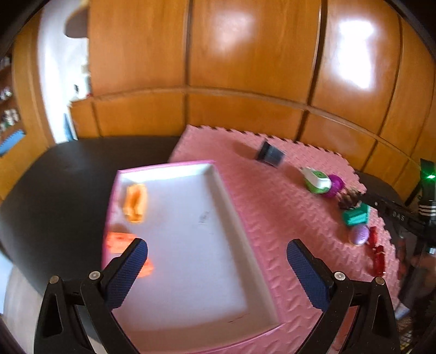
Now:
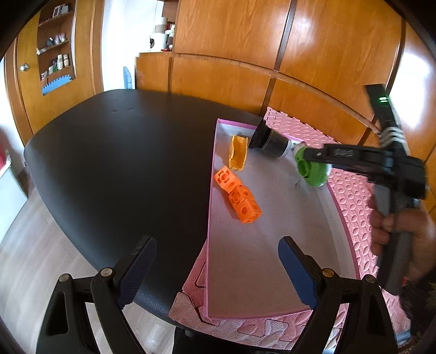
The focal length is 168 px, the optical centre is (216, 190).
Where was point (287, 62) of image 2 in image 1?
[196, 73]
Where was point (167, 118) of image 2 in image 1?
[95, 171]
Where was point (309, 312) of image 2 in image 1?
[222, 345]
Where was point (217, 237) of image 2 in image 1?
hidden
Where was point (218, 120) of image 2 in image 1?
[119, 171]
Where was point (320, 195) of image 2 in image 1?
[233, 221]
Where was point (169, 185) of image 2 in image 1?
[95, 245]
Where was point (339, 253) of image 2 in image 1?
[257, 282]
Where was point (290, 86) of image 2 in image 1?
[205, 97]
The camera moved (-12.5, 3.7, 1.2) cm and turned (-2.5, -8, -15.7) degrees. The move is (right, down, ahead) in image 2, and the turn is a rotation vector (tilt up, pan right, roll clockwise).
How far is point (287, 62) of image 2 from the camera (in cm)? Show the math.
Match in image 1: (196, 73)
Lens distortion: too large to triangulate
Depth ≈ 36.6 cm
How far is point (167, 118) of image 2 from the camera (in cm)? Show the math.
Match in image 1: (95, 171)
Lens distortion: too large to triangulate
Depth ≈ 40.3 cm
